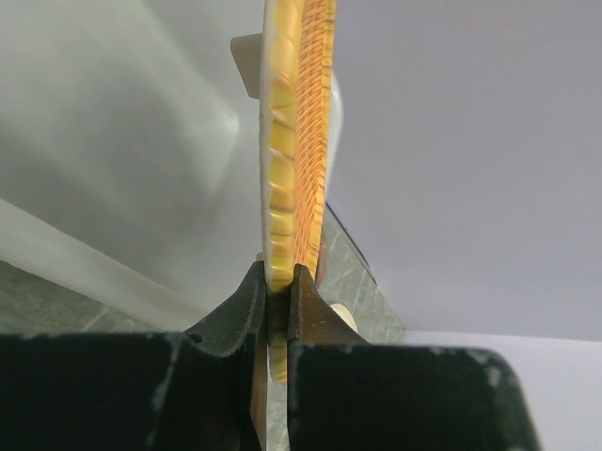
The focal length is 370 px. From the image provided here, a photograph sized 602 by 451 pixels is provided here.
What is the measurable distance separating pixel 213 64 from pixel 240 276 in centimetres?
22.2

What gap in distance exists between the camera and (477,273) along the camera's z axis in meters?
0.738

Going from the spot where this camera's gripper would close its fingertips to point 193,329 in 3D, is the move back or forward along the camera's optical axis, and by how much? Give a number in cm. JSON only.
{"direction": "back", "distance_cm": 6.8}

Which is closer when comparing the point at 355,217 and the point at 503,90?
the point at 503,90

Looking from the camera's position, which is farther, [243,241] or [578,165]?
[578,165]

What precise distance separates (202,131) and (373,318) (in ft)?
1.969

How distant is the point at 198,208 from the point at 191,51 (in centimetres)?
16.0

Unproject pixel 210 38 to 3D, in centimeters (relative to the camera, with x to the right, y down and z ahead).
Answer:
(-8.8, -18.5, 35.8)

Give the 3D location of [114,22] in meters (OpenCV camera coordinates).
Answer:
(-0.159, -0.176, 0.311)

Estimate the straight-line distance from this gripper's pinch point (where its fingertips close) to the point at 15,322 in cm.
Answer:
20.5

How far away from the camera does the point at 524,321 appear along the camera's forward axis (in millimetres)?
851

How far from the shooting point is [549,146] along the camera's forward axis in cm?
44.2

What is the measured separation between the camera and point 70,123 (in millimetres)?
274

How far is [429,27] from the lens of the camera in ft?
1.181

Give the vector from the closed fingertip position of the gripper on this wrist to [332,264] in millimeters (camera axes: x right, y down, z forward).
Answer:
(64, 48, 510)

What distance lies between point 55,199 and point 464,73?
1.321 ft

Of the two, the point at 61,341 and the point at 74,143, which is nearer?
the point at 61,341

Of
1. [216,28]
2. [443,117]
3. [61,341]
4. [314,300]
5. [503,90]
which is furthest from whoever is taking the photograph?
[443,117]

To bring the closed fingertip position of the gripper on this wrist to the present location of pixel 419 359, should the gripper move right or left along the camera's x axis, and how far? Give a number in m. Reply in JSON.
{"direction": "right", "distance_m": 0.017}

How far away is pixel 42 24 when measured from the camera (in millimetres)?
263

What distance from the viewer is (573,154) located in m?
0.443

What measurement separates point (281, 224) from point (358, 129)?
425 millimetres

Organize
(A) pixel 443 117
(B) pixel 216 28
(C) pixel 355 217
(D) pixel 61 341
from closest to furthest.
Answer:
(D) pixel 61 341
(B) pixel 216 28
(A) pixel 443 117
(C) pixel 355 217

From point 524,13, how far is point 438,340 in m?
0.854

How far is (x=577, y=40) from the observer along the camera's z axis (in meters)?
0.336

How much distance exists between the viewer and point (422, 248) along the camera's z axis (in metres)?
0.716

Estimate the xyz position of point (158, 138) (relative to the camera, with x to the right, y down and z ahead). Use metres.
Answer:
(-0.132, -0.084, 0.343)
